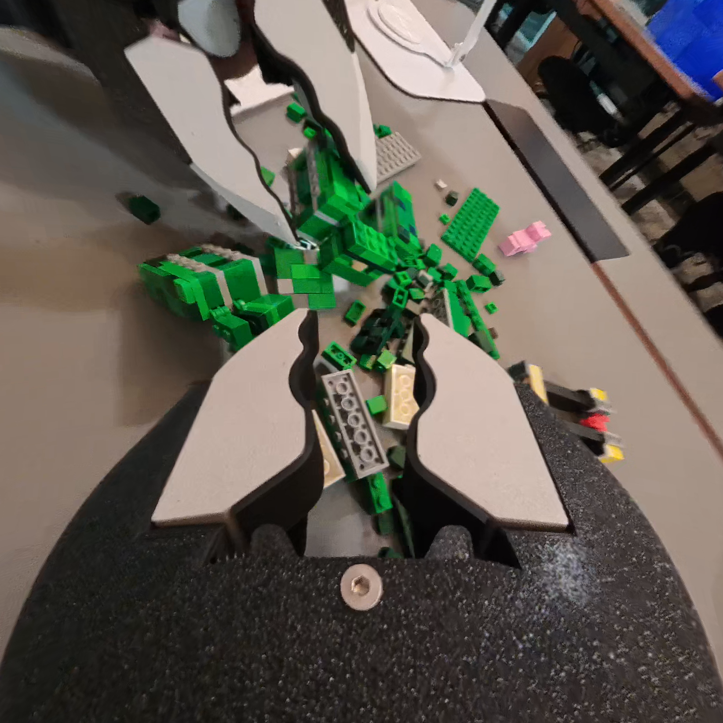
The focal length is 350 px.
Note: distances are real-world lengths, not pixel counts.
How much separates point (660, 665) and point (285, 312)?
13.5cm

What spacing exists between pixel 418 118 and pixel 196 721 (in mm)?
418

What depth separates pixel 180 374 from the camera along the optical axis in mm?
155

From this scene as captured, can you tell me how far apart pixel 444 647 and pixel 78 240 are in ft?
0.656

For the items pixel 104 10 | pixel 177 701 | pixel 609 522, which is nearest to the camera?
pixel 177 701

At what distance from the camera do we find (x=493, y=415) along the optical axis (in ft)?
0.272

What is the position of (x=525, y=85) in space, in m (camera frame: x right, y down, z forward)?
(0.256, -0.435, 0.527)

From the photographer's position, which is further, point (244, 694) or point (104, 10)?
point (104, 10)

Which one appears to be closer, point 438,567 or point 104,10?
point 438,567

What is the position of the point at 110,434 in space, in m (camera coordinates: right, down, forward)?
(-0.095, 0.027, 0.136)

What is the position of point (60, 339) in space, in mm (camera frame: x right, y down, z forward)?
(-119, -9, 141)

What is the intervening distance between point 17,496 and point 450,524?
0.139 m

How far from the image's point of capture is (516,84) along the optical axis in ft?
1.689

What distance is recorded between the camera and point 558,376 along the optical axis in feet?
0.879

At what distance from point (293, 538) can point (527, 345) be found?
0.213 meters

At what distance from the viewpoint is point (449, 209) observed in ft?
0.975

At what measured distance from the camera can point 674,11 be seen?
1.252 m

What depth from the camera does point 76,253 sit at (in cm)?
15.6

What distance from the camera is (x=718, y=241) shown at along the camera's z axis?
4.025 feet

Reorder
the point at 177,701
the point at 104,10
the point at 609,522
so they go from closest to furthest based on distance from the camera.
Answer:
the point at 177,701, the point at 609,522, the point at 104,10

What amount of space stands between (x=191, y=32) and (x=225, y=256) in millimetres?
97

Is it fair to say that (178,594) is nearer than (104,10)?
Yes

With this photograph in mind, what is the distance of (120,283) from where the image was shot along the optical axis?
15.9 centimetres
